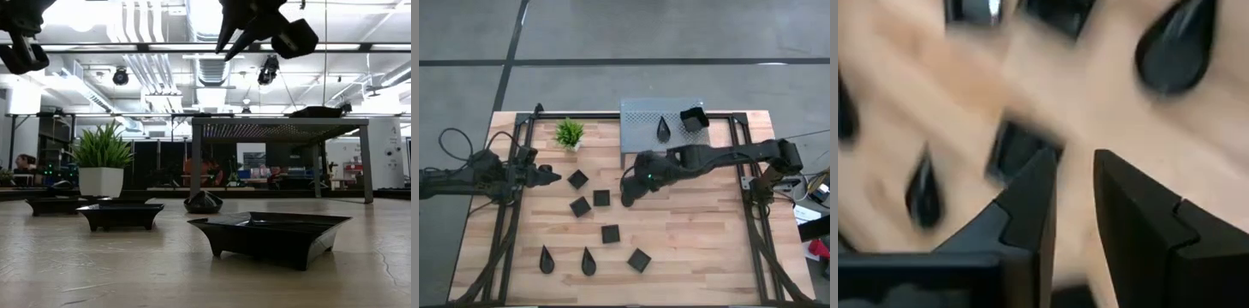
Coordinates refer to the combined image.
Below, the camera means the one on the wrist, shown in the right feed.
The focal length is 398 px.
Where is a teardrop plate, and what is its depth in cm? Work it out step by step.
Position in the image: (1181, 40)
Opposite edges: (1168, 11), (1210, 53)
Size in the image = √((1210 - 1168)² + (53 - 11)²) = 59 px
Real size ≈ 3.9 cm
Depth = focal length × real size / size in the image = 398 × 3.9 / 59 = 26.3 cm
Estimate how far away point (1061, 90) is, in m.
0.325
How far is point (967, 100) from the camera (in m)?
0.371
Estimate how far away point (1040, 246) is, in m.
0.062
